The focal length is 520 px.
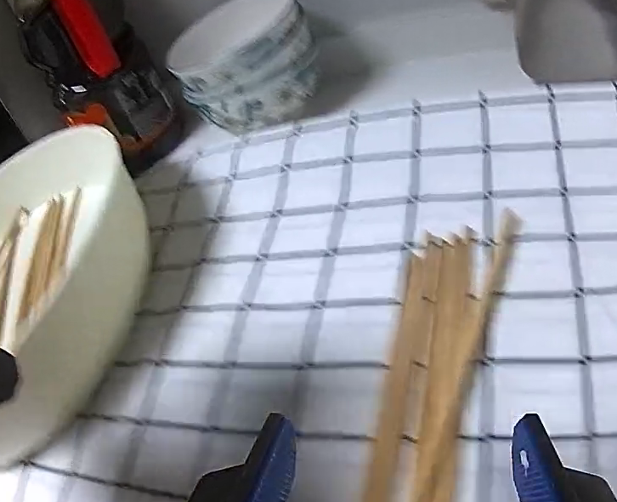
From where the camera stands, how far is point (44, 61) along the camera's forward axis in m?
0.399

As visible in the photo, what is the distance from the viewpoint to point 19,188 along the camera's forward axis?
0.449 m

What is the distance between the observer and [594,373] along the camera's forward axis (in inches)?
8.19

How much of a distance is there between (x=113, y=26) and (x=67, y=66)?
5.3cm

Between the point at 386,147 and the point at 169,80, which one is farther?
the point at 169,80

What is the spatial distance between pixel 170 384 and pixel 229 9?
1.041 feet

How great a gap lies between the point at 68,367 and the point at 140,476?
2.92 inches

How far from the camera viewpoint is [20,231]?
451 millimetres

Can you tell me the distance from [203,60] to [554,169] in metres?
0.278

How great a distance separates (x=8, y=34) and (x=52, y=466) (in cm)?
44.4

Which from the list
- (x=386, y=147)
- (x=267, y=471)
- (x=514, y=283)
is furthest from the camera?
(x=386, y=147)

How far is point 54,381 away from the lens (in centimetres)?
27.0

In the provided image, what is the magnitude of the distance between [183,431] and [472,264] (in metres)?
0.181

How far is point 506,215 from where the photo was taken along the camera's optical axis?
289 mm

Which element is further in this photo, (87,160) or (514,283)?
(87,160)

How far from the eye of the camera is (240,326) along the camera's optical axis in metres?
0.302

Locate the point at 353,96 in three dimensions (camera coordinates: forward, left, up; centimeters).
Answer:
(44.3, -3.6, 13.5)

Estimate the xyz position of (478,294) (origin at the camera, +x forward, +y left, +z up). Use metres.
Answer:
(0.259, -0.087, -0.022)

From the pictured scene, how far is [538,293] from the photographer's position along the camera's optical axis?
24.7cm

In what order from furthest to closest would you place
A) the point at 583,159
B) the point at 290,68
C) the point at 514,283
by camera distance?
the point at 290,68
the point at 583,159
the point at 514,283

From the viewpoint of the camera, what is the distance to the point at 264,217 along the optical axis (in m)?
0.361

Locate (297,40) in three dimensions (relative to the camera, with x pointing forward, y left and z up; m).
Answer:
(0.381, 0.014, 0.161)

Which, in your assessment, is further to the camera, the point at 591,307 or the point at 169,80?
the point at 169,80
